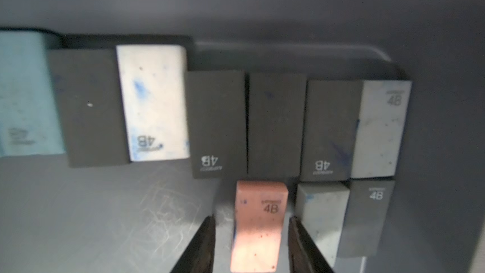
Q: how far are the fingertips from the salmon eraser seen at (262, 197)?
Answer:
About 1.7 centimeters straight-line.
